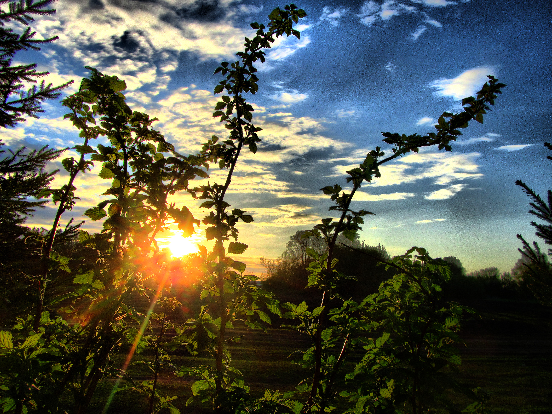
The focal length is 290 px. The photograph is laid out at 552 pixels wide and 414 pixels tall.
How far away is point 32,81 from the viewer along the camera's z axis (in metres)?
4.92

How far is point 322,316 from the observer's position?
1588 mm

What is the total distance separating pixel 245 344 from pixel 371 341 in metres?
8.11

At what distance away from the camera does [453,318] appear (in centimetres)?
171

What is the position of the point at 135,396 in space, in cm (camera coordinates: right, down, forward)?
(-204, 274, 421)

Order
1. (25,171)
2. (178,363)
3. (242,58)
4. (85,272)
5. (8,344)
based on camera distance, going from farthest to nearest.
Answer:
(178,363)
(25,171)
(242,58)
(85,272)
(8,344)

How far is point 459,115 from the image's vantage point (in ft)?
5.63

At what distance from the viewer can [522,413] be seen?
491 centimetres

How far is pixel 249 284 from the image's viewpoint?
1713 mm

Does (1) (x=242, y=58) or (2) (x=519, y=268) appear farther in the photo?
(2) (x=519, y=268)

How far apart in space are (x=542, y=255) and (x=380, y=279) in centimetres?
1675

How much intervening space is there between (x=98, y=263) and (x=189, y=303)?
13.1 metres

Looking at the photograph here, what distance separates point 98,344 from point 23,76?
554cm

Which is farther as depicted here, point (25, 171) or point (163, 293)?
point (25, 171)

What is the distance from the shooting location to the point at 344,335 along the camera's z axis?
5.75 feet

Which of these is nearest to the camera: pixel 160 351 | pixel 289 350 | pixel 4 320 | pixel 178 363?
pixel 160 351

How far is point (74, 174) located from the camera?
2088 millimetres

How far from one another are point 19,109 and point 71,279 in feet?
9.61

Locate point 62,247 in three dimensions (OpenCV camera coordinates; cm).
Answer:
(-438, 82, 597)

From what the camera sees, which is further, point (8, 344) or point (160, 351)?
point (160, 351)

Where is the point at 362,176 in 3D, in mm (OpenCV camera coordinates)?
(467, -165, 1566)

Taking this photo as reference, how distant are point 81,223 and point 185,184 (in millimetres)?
4104

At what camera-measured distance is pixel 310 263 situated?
68.8 inches
